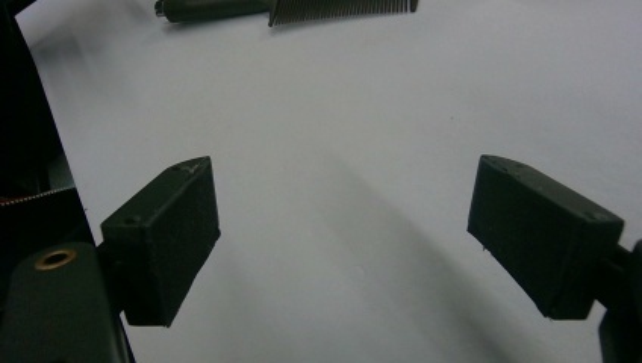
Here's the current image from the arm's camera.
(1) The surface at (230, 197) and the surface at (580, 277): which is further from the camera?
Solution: surface at (230, 197)
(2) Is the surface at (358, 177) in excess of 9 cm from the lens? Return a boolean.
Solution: True
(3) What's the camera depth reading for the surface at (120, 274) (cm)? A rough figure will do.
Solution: 7
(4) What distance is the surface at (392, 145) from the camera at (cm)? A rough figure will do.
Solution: 16
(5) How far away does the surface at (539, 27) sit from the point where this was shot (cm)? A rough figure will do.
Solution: 18
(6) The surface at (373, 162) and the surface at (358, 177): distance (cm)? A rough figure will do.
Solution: 1
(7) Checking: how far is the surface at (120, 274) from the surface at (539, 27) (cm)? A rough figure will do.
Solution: 22
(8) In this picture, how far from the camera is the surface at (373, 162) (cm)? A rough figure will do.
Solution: 16
